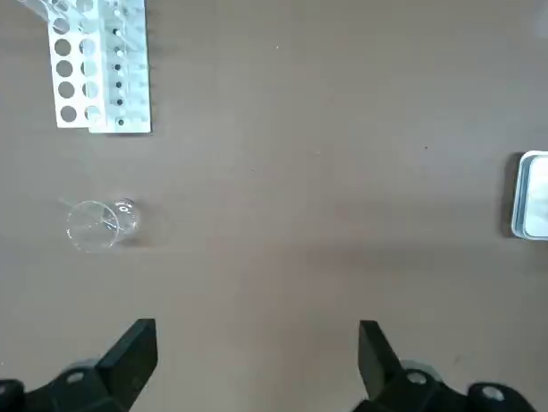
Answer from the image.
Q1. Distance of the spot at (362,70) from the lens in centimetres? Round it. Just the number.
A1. 58

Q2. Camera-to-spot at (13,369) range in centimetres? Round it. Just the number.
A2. 63

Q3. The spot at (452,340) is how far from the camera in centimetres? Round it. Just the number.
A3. 63

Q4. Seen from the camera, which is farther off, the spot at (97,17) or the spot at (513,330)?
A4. spot at (513,330)

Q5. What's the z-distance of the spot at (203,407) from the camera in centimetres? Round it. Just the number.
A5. 64

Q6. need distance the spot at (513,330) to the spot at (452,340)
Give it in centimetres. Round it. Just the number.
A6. 11

